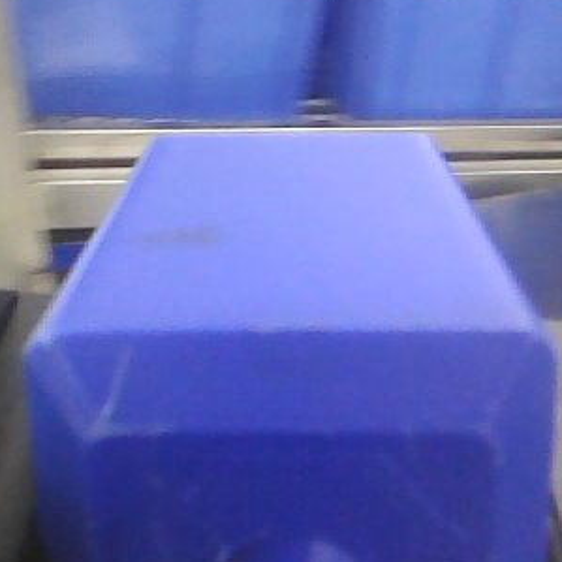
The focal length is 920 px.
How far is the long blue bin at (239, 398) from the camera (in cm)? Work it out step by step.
Physical size ≈ 4.2 cm
Endpoints: (31, 398), (553, 398)
Size in the image = 553 - 31 = 522 px
Depth = focal length × physical size / size in the image = 920 × 4.2 / 522 = 7.4 cm
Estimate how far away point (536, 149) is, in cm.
88.8
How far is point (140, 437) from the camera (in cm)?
7.1
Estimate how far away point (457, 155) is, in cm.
86.6
